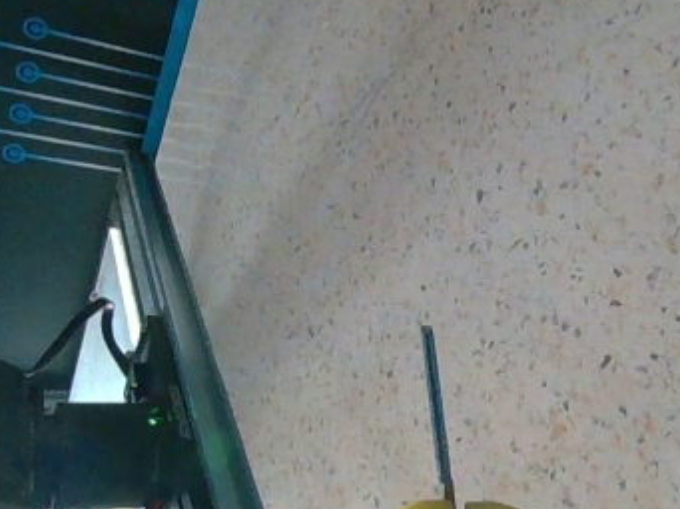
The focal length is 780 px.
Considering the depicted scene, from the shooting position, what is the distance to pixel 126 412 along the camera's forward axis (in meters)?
0.466

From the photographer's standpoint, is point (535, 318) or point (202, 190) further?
point (202, 190)

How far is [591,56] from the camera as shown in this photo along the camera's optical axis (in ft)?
0.653

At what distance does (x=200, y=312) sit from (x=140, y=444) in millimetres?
82

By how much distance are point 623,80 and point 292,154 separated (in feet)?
0.690

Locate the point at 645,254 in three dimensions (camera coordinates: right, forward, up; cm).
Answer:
(7.2, 17.6, 0.0)

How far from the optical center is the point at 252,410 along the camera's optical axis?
389mm

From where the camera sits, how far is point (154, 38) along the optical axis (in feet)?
2.203

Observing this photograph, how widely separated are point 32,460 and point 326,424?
0.190 m

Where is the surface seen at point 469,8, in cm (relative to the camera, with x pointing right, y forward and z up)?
(4.3, 25.4, 8.1)

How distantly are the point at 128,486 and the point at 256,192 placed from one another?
7.08 inches

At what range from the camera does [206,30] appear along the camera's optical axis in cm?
53.8

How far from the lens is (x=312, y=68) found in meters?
0.368

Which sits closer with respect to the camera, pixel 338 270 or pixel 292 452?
pixel 338 270

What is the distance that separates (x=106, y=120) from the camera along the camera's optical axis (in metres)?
0.699

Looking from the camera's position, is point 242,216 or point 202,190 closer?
point 242,216

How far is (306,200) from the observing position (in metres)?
0.356
